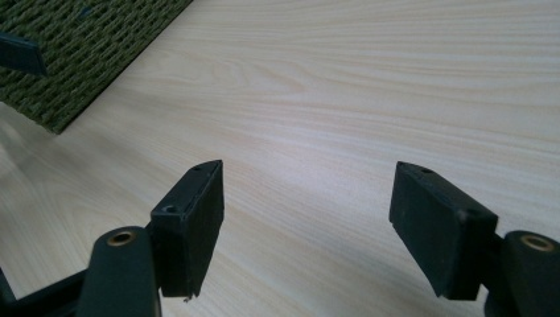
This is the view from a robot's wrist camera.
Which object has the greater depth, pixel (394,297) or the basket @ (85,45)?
The basket @ (85,45), by depth.
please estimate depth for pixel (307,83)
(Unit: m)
Close to 0.225 m.
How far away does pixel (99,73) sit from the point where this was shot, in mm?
That's 351 mm.
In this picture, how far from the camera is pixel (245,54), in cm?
It's 28.3 cm away.
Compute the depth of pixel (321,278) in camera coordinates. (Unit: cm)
14.3 cm or so.
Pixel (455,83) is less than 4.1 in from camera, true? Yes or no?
no
